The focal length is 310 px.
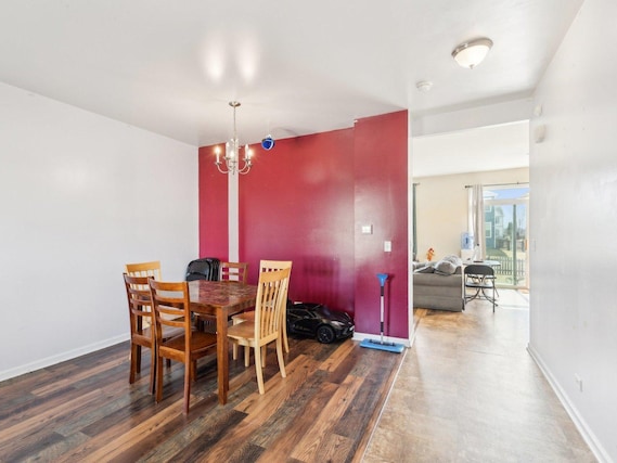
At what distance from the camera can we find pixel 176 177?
178 inches

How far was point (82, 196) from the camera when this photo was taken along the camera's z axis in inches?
129

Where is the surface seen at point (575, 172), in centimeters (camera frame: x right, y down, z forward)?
(177, -39, 216)

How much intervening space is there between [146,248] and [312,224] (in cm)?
224

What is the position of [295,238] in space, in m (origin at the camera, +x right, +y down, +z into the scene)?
(-0.20, 0.09, 4.41)

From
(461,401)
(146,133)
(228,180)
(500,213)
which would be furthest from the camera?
(500,213)

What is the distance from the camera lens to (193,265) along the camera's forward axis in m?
4.56

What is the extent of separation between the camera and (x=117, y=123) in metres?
3.64

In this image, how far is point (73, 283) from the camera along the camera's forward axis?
3.19 metres

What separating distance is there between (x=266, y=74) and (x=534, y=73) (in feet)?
7.57

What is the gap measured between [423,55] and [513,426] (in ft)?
8.84

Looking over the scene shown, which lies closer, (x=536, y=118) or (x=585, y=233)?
(x=585, y=233)

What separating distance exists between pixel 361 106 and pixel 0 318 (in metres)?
3.99

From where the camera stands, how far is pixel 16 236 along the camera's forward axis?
277cm

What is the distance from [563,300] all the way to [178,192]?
178 inches

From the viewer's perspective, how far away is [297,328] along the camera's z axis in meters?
3.79

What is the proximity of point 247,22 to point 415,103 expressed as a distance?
6.67 ft

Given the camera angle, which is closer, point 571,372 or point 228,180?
point 571,372

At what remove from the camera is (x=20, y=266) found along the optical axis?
9.12 feet

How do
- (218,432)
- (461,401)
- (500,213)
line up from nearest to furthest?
(218,432) → (461,401) → (500,213)

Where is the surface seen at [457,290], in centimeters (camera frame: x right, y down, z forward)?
(234, 93, 507)

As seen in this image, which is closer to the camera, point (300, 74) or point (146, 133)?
point (300, 74)

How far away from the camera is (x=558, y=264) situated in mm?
2473
